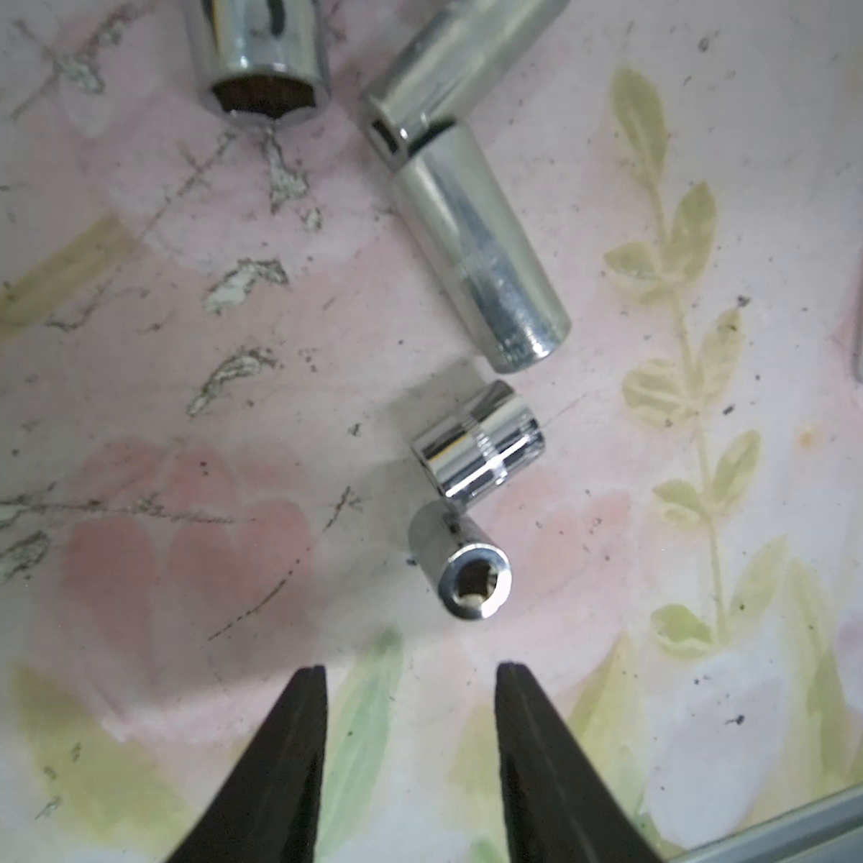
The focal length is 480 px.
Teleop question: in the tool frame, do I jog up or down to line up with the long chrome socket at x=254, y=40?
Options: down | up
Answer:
up
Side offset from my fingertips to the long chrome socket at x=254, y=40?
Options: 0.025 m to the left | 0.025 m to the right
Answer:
0.025 m to the left
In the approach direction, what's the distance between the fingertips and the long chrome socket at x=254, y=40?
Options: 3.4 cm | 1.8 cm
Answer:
3.4 cm
